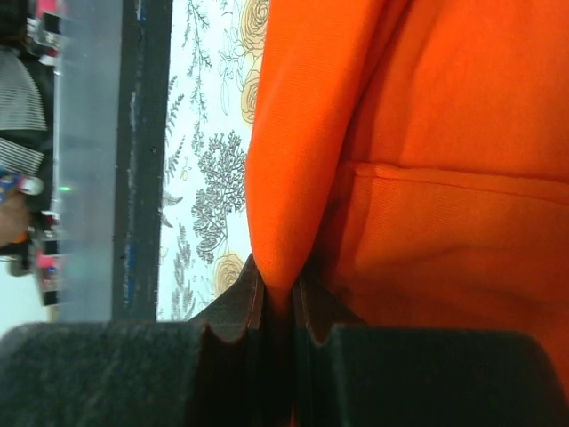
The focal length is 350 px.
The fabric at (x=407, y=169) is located 68 mm from the end effector's fingertips.
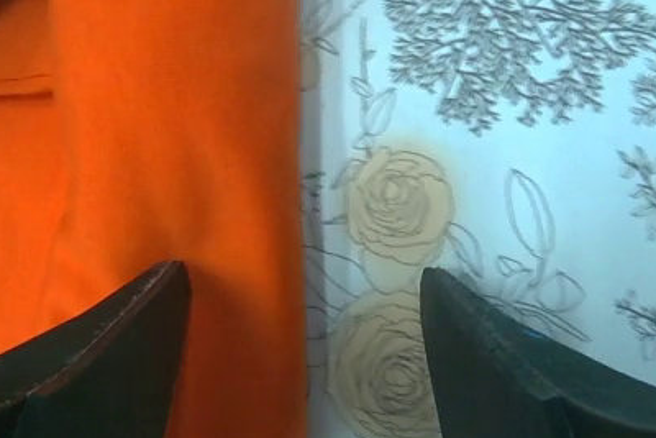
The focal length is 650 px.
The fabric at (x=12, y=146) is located 94 mm from the end effector's fingertips.
